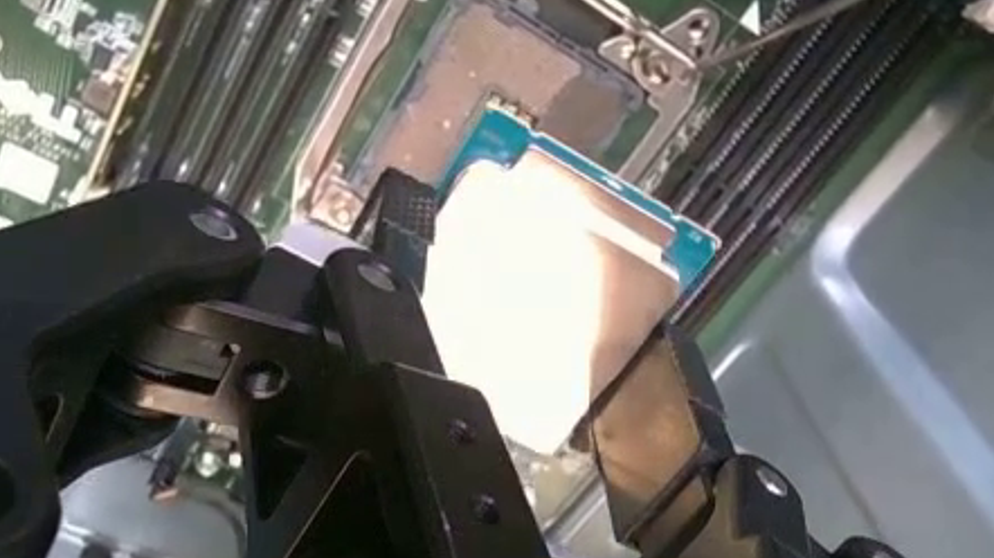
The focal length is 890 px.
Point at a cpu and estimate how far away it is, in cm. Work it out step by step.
Position in the image: (545, 277)
Opposite edges: (435, 230), (632, 351)
Apparent span = √((632 - 435)² + (351 - 230)²) = 231 px
Physical span ≈ 4.0 cm
Distance = focal length · physical span / apparent span = 890 · 4.0 / 231 = 15.4 cm
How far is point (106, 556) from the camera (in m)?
0.307
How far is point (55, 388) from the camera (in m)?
0.082
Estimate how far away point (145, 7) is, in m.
0.198
